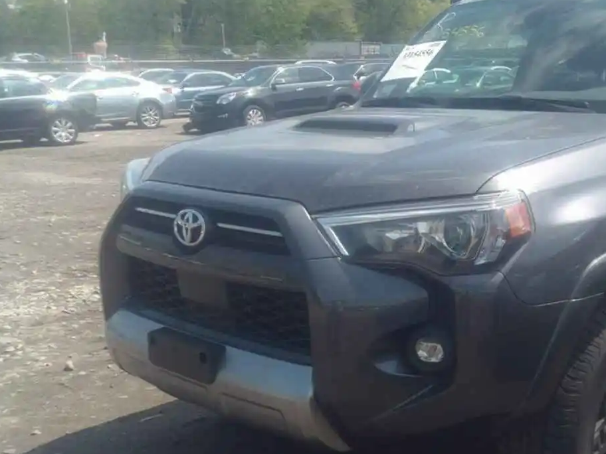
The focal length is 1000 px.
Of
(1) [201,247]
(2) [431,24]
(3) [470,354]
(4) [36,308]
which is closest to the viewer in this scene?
(3) [470,354]

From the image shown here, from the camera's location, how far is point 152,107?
26458 millimetres

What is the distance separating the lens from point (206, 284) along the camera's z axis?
3.31 m

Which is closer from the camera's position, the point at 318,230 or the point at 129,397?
the point at 318,230

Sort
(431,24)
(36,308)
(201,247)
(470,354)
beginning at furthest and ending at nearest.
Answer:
(36,308) > (431,24) > (201,247) > (470,354)

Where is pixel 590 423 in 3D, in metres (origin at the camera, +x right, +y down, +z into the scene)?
(0.90, 0.61, 3.03)

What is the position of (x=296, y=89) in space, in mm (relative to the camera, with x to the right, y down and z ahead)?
(-122, -3312, 24670)

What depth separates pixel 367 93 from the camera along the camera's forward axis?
4715 mm

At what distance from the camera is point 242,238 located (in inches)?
126

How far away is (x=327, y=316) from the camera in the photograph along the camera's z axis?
112 inches

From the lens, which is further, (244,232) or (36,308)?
(36,308)

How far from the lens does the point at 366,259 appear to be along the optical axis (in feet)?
9.48

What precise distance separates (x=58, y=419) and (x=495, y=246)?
2819 mm

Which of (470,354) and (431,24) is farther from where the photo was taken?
(431,24)

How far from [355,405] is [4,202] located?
10.1 m

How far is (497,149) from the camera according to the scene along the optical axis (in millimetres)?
3132

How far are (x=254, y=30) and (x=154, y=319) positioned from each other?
255ft

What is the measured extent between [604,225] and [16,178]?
42.8ft

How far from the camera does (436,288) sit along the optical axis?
2.83m

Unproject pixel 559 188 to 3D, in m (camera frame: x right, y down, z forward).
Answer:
(0.77, -0.12, 2.98)

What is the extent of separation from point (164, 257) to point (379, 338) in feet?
3.10

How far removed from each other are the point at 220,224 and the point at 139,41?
251ft

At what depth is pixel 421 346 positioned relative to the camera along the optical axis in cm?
283
